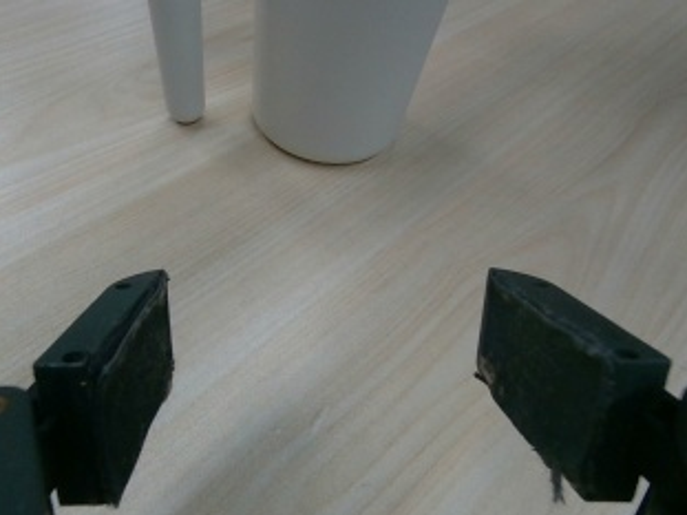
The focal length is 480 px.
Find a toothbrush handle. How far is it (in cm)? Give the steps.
Location: (186, 80)
Endpoints: (159, 62), (201, 59)
Apparent span = sqrt((201 - 159)**2 + (62 - 59)**2) = 42 px
Actual span ~ 1.7 cm
Distance from the camera = focal length * actual span / apparent span = 480 * 1.7 / 42 = 19.4 cm
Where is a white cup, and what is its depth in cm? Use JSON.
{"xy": [339, 49], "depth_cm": 17.1}
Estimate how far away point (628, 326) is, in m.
0.176
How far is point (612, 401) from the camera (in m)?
0.067
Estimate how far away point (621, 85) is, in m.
0.284
